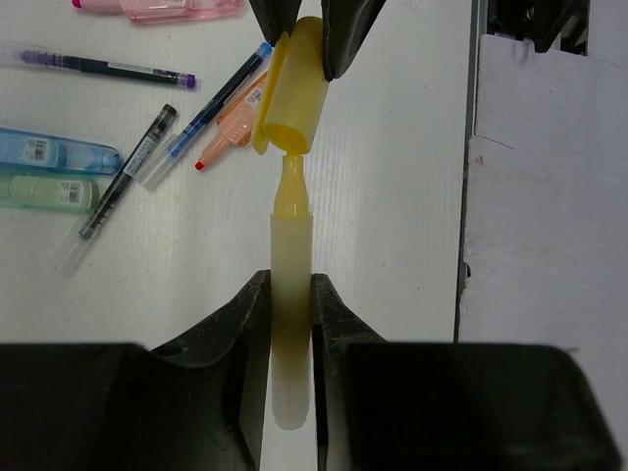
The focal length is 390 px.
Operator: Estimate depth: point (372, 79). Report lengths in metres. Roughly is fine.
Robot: 0.31 m
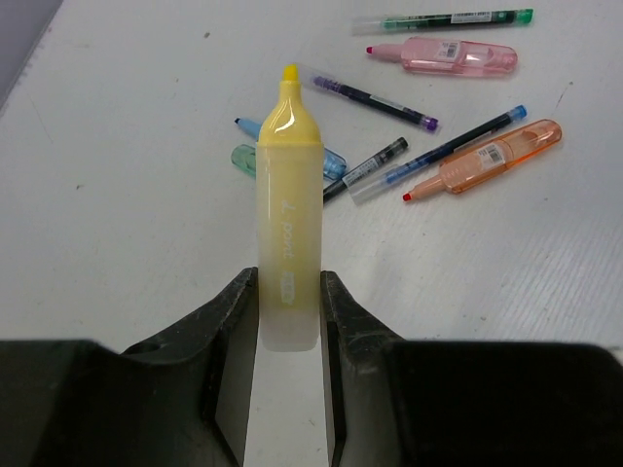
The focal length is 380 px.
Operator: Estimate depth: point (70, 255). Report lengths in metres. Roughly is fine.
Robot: 0.38 m
